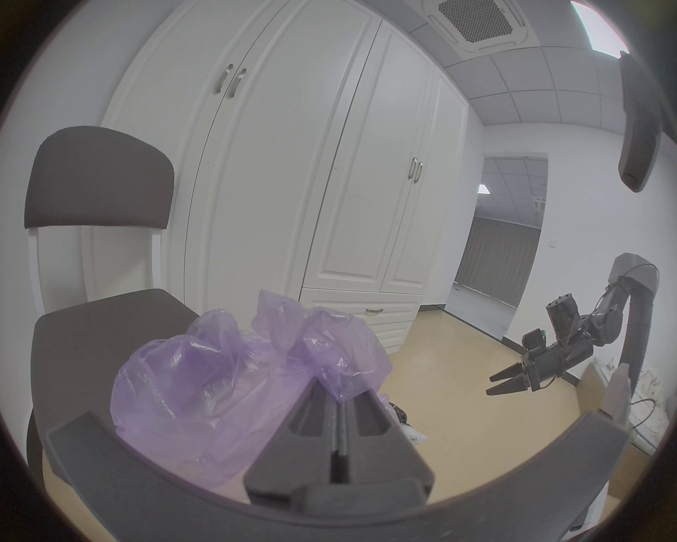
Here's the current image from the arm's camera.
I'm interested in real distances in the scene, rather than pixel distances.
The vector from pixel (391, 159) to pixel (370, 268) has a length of 19 in.
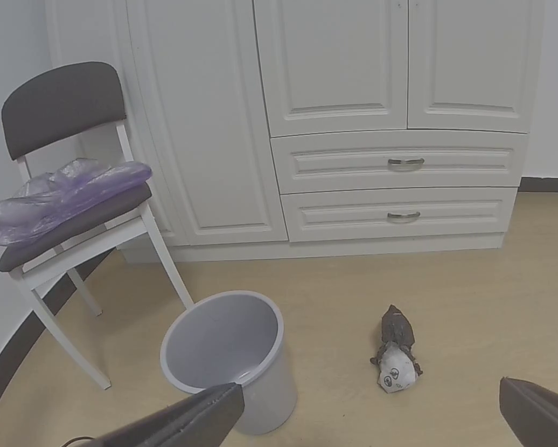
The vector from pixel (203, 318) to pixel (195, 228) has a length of 22 in.
